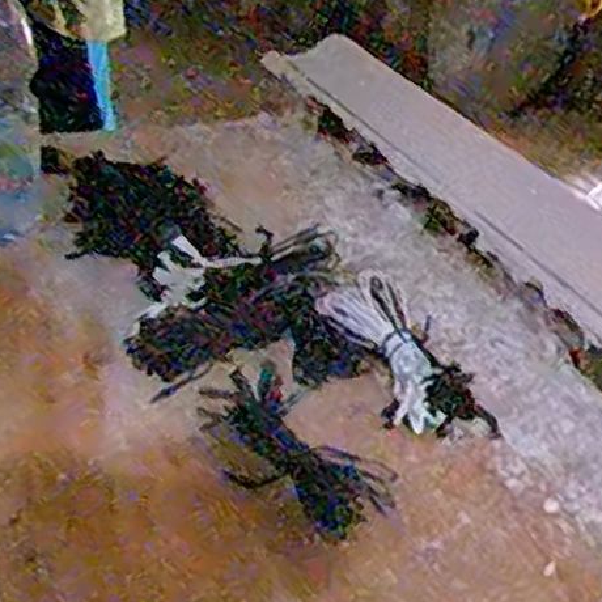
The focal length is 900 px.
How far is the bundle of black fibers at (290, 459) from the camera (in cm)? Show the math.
Edges: (207, 388), (358, 526)
True size ~ 13.2 cm
Size in pixels = sqrt((358 - 207)**2 + (526 - 388)**2) = 205 px
Depth = focal length * true size / size in pixels = 900 * 13.2 / 205 = 58.0 cm
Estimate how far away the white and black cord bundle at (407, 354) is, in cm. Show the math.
Edges: (355, 276), (450, 436)
True size ~ 13.5 cm
Size in pixels = sqrt((450 - 355)**2 + (436 - 276)**2) = 186 px
Depth = focal length * true size / size in pixels = 900 * 13.5 / 186 = 65.3 cm
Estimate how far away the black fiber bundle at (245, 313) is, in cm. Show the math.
Edges: (124, 343), (335, 235)
True size ~ 17.6 cm
Size in pixels = sqrt((335 - 124)**2 + (343 - 235)**2) = 237 px
Depth = focal length * true size / size in pixels = 900 * 17.6 / 237 = 66.8 cm
